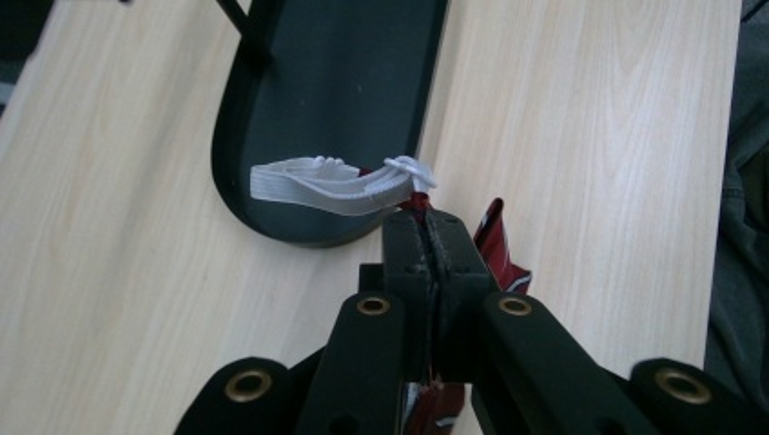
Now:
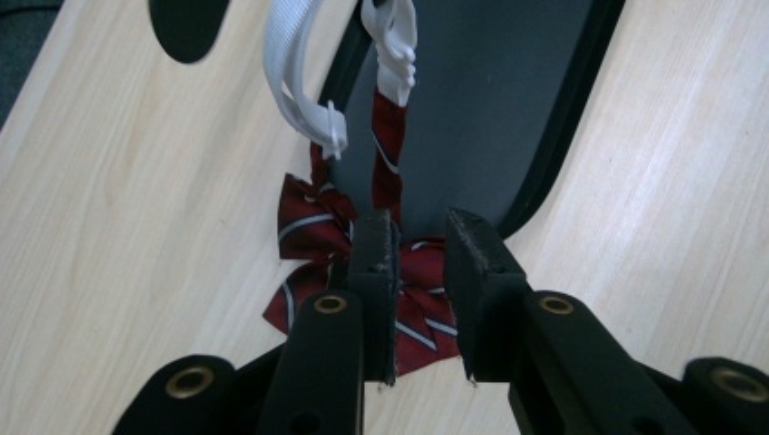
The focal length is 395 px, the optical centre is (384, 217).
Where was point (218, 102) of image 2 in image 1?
[142, 151]
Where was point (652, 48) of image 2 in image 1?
[487, 40]
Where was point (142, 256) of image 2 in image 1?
[84, 295]
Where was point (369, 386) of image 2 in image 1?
hidden
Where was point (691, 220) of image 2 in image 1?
[548, 169]
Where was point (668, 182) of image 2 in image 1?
[522, 142]
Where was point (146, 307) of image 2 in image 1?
[89, 341]
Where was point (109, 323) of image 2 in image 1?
[56, 363]
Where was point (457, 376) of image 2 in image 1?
hidden
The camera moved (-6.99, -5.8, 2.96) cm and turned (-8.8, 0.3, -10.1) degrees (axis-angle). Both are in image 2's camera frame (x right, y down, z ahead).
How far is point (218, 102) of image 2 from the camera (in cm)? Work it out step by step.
In image 1: (142, 151)
Lens distortion: small
With the camera's turn undone = (142, 151) rotated by (8.8, -0.3, 10.1) degrees = (149, 42)
Disparity in x = 149 - 218 = -69 px
Pixels from centre = 149 - 384 = -235 px
Depth = (focal length * move right - pixels from centre * move ahead) / disparity = (395 * (-6.99) - (-235) * 2.96) / (-69) = (-2761.05 - (-695.6)) / (-69) = -2065.45 / (-69) = 29.9 cm
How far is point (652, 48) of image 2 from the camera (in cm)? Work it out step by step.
In image 1: (487, 40)
Lens distortion: small
With the camera's turn undone = (487, 40) rotated by (8.8, -0.3, 10.1) degrees = (531, -15)
Disparity in x = 531 - 652 = -121 px
Pixels from centre = 531 - 384 = 147 px
Depth = (focal length * move right - pixels from centre * move ahead) / disparity = (395 * (-6.99) - 147 * 2.96) / (-121) = (-2761.05 - 435.12) / (-121) = -3196.17 / (-121) = 26.4 cm
